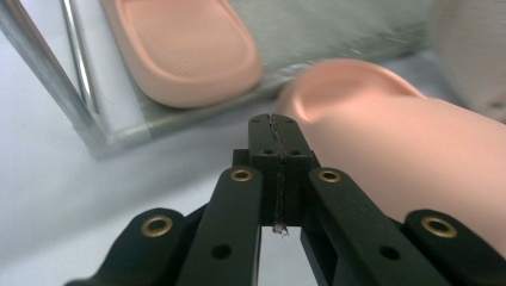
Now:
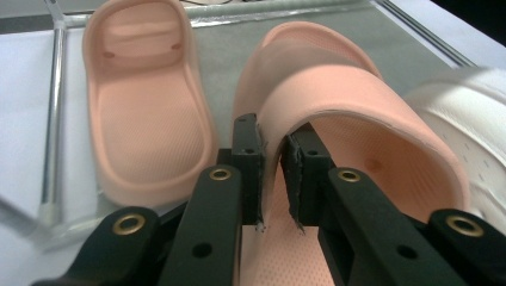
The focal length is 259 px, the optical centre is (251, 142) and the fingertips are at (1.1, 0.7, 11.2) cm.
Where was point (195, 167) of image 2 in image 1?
[239, 67]
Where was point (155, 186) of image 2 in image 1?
[202, 79]
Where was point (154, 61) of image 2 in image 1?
out of view
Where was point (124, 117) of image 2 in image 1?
[158, 24]
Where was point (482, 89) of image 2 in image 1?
out of view
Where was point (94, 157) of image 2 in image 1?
[128, 54]
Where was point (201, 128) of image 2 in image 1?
[240, 32]
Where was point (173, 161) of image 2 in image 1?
[218, 59]
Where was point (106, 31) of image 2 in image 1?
out of view
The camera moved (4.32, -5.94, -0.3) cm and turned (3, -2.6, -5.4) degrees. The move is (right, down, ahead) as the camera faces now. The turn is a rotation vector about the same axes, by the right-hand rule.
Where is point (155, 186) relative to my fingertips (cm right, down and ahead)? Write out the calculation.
Same point in image 1: (202, 79)
Lens distortion: small
Corrected for the turn = (202, 79) rotated by (-3, 2.6, 5.4) degrees = (220, 90)
Shift in y = 90 − 186 = -96 px
Pixels from centre = 90 − 142 = -52 px
Depth = (focal length × move down − pixels from centre × move ahead) ÷ shift = (259 × (-5.94) − (-52) × (-0.3)) ÷ (-96) = (-1538.46 − 15.6) ÷ (-96) = -1554.06 ÷ (-96) = 16.2 cm
Right of the camera = (x − centre x) × depth ÷ focal length = (155 − 251) × 16.2 ÷ 259 = -6.0 cm
Down from the camera = (y − centre y) × depth ÷ focal length = (186 − 142) × 16.2 ÷ 259 = 2.8 cm
From the fingertips = (right, down, depth) − fingertips = (-6.0, 2.8, 16.2) − (1.1, 0.7, 11.2) = (-7.1, 2.1, 5.0) cm
If I closed now, would that point be between the fingertips? no
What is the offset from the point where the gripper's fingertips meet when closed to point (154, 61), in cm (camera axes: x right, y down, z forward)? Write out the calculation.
Same point in image 1: out of view, so can't triangulate
Depth ≈ 24.4 cm
Right of the camera = (x − centre x) × depth ÷ focal length = (154 − 251) × 24.4 ÷ 259 = -9.1 cm
Down from the camera = (y − centre y) × depth ÷ focal length = (61 − 142) × 24.4 ÷ 259 = -7.6 cm
From the fingertips = (right, down, depth) − fingertips = (-9.1, -7.6, 24.4) − (1.1, 0.7, 11.2) = (-10.2, -8.3, 13.2) cm
If I closed now, would that point be between the fingertips? no
